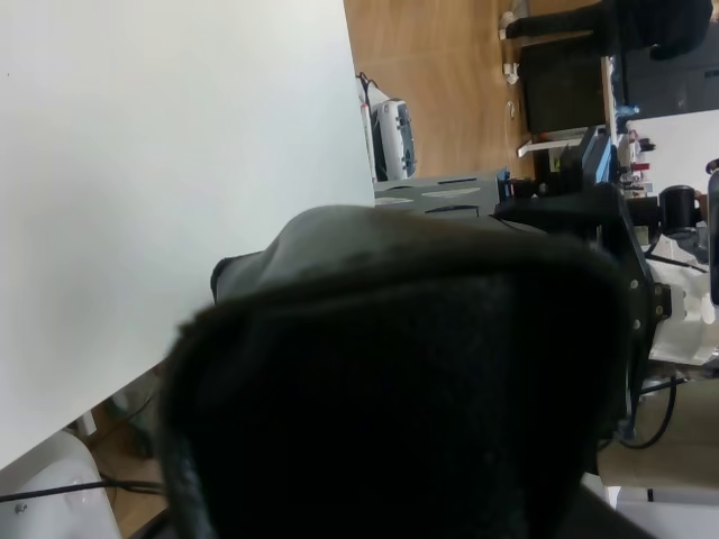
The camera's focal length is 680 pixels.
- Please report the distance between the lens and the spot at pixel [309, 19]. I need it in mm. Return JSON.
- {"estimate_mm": 670}
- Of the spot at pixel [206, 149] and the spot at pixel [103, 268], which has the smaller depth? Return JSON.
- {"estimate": "spot at pixel [103, 268]"}
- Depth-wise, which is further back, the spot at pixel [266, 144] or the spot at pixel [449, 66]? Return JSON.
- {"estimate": "spot at pixel [449, 66]"}
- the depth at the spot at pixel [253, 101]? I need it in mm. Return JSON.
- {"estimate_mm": 573}
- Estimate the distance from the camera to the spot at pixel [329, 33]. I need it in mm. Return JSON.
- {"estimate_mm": 710}
